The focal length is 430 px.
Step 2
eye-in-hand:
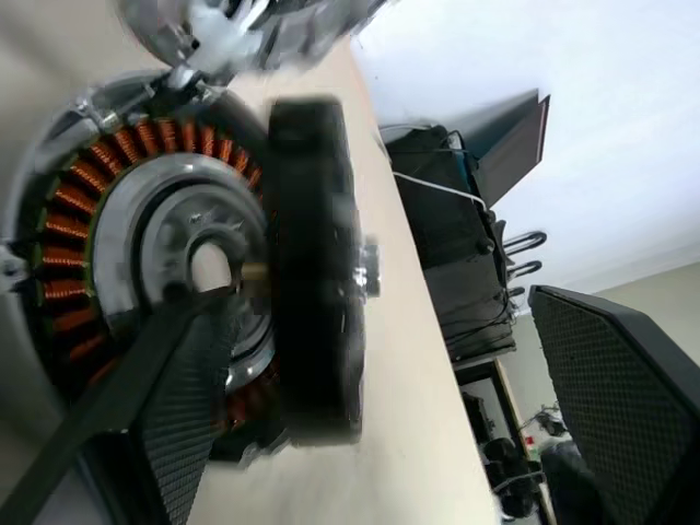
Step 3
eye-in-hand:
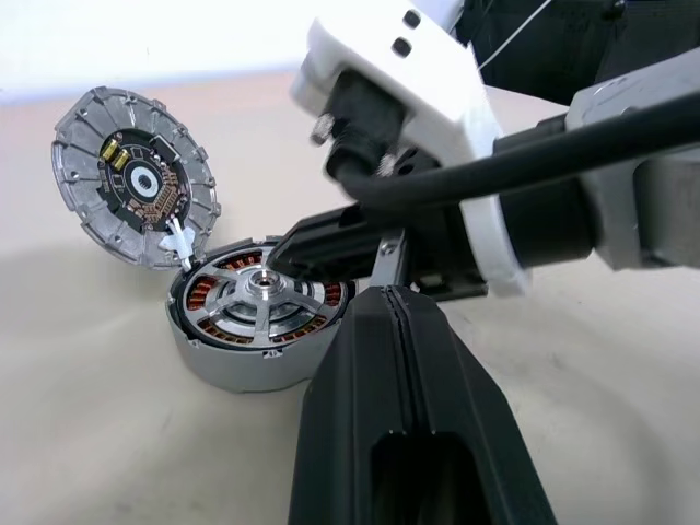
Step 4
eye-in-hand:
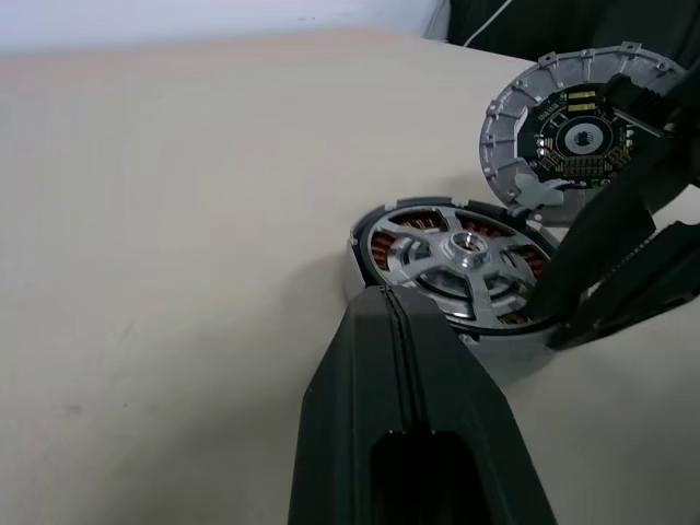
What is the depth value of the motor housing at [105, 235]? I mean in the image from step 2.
~0.091 m
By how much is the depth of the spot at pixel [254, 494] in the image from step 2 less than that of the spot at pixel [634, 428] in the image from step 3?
0.052 m
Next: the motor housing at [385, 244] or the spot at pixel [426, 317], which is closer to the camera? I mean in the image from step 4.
The spot at pixel [426, 317]
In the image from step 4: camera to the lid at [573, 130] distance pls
~0.184 m
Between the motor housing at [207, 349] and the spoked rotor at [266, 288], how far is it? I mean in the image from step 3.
~0.047 m
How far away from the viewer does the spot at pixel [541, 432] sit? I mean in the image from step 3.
~0.182 m
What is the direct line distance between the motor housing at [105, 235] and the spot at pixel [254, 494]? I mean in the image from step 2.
~0.090 m
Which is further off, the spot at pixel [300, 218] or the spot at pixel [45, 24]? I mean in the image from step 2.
The spot at pixel [45, 24]
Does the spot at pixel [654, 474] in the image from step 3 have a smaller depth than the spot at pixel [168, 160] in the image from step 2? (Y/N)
N
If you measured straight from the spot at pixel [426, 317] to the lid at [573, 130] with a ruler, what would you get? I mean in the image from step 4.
~0.151 m
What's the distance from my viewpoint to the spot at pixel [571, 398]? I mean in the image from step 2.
~0.085 m
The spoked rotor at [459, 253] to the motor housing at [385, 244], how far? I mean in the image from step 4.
~0.030 m
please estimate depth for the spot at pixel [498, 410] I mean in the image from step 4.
~0.062 m
